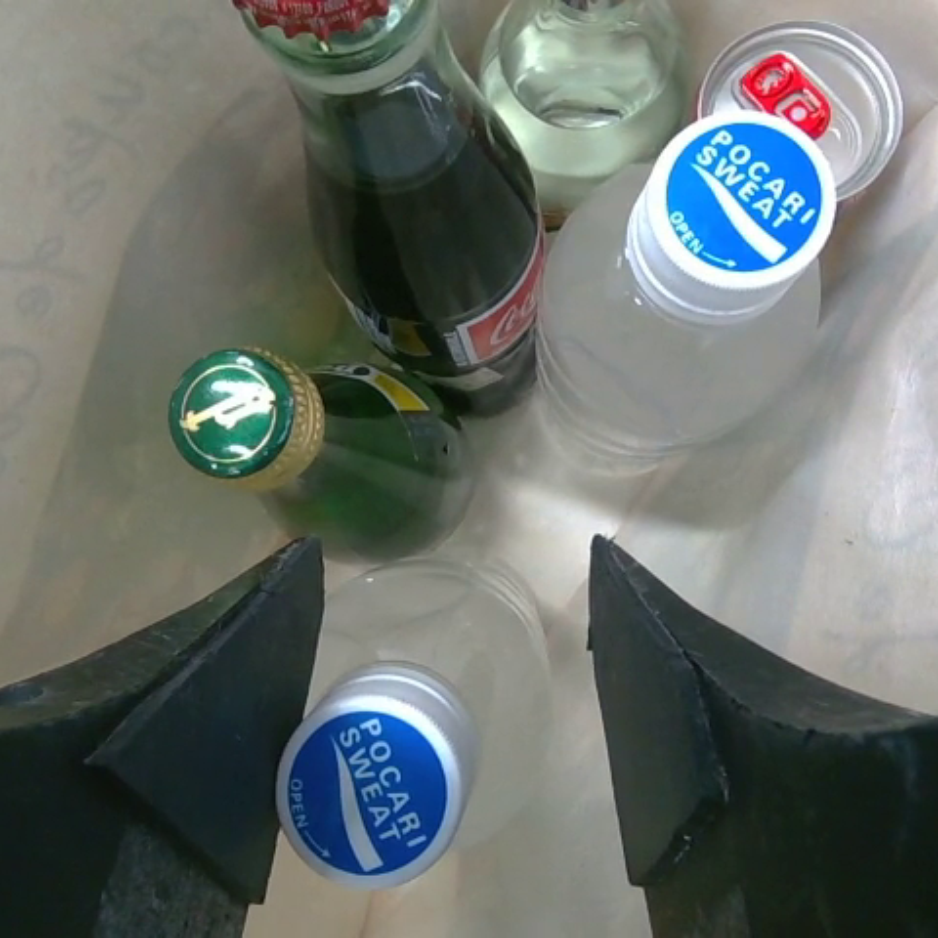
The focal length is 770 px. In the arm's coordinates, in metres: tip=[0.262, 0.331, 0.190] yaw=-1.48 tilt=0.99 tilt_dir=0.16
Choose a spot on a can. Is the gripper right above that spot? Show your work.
Can: pixel (810, 73)
Spot straight below the gripper: (514, 553)
Offset right in the image: about 0.086 m
Offset up in the image: about 0.125 m
Image right, in the arm's axes = (cos(yaw), sin(yaw)) = (cos(-1.48), sin(-1.48)) = (0.091, -0.996)
Image up, in the arm's axes = (-sin(yaw), cos(yaw)) = (0.996, 0.091)
Move = offset right * image right + offset up * image up = 0.086 * (0.091, -0.996) + 0.125 * (0.996, 0.091) = (0.132, -0.074) m
New position = tip + move = (0.262, 0.331) + (0.132, -0.074) = (0.394, 0.257) m
Length of the move = sqrt(0.132^2 + (-0.074)^2) = 0.151 m
Lined up (within 0.02 m)? 0.151 >= 0.02, so no
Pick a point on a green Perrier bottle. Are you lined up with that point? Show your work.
Green Perrier bottle: pixel (354, 450)
Spot straight below the gripper: (514, 553)
Offset right in the image: about -0.030 m
Offset up in the image: about 0.026 m
Image right, in the arm's axes = (cos(yaw), sin(yaw)) = (cos(-1.48), sin(-1.48)) = (0.091, -0.996)
Image up, in the arm's axes = (-sin(yaw), cos(yaw)) = (0.996, 0.091)
Move = offset right * image right + offset up * image up = -0.030 * (0.091, -0.996) + 0.026 * (0.996, 0.091) = (0.023, 0.032) m
New position = tip + move = (0.262, 0.331) + (0.023, 0.032) = (0.285, 0.363) m
Length of the move = sqrt(0.023^2 + 0.032^2) = 0.039 m
Lined up (within 0.02 m)? 0.039 >= 0.02, so no
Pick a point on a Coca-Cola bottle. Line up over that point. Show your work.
Coca-Cola bottle: pixel (423, 210)
Spot straight below the gripper: (514, 553)
Offset right in the image: about -0.005 m
Offset up in the image: about 0.066 m
Image right, in the arm's axes = (cos(yaw), sin(yaw)) = (cos(-1.48), sin(-1.48)) = (0.091, -0.996)
Image up, in the arm's axes = (-sin(yaw), cos(yaw)) = (0.996, 0.091)
Move = offset right * image right + offset up * image up = -0.005 * (0.091, -0.996) + 0.066 * (0.996, 0.091) = (0.065, 0.011) m
New position = tip + move = (0.262, 0.331) + (0.065, 0.011) = (0.327, 0.342) m
Length of the move = sqrt(0.065^2 + 0.011^2) = 0.066 m
Lined up before the move (within 0.02 m)? 0.066 >= 0.02, so no
